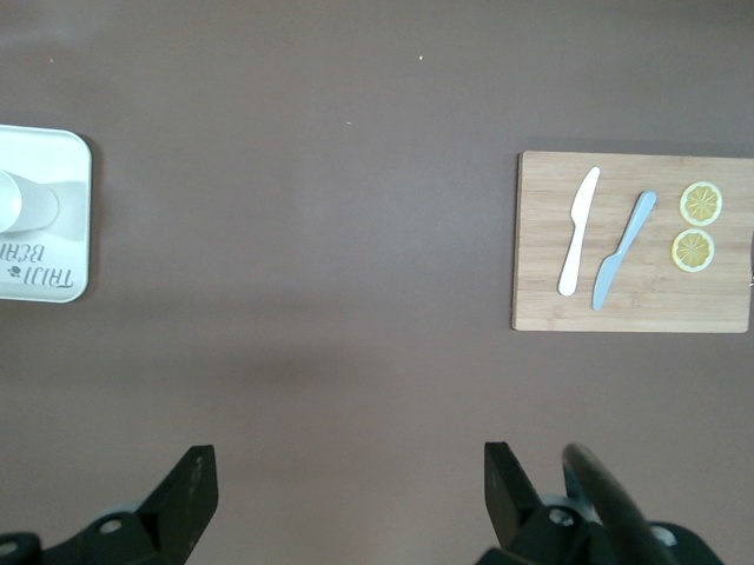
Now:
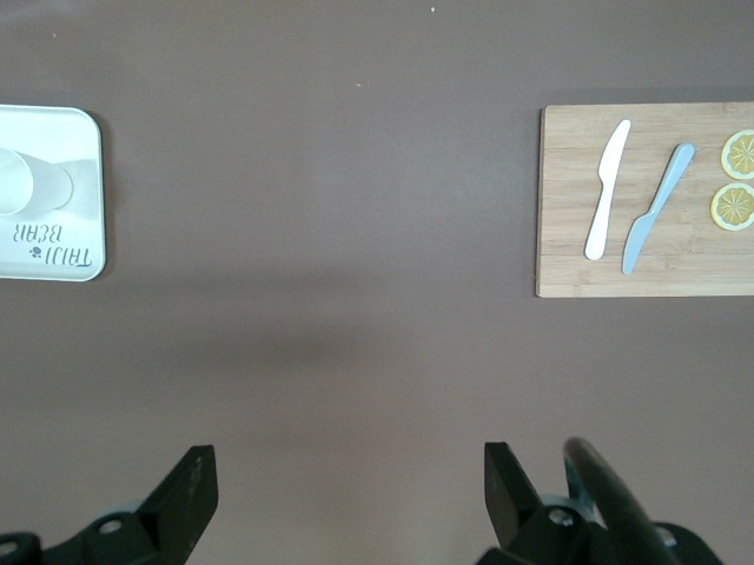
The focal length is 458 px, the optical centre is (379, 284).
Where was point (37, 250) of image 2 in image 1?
[16, 269]
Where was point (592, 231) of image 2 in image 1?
[564, 268]
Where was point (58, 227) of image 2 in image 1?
[40, 247]
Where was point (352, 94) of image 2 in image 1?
[343, 131]
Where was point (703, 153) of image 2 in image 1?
[664, 201]
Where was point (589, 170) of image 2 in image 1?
[562, 211]
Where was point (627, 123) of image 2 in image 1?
[597, 170]
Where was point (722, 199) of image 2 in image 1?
[681, 243]
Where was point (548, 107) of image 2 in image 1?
[525, 152]
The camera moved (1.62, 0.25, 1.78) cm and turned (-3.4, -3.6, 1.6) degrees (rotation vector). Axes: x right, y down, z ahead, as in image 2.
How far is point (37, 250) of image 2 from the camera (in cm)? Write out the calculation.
Match in image 1: (16, 269)
Lens distortion: small
Corrected for the turn = (16, 269) rotated by (3.4, 3.6, -1.6) degrees = (59, 252)
Parallax in x = 59 - 37 = 22 px
Pixels from centre = 59 - 379 = -320 px
Depth = (focal length × move right - pixels from centre × move ahead) / parallax = (458 × 1.62 - (-320) × 1.78) / 22 = (741.96 - (-569.6)) / 22 = 1311.56 / 22 = 59.6 cm
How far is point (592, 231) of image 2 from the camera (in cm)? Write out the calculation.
Match in image 1: (564, 268)
Lens distortion: small
Corrected for the turn = (564, 268) rotated by (3.4, 3.6, -1.6) degrees = (598, 234)
Parallax in x = 598 - 592 = 6 px, too small to triangulate
Depth by eye ≈ 57.0 cm
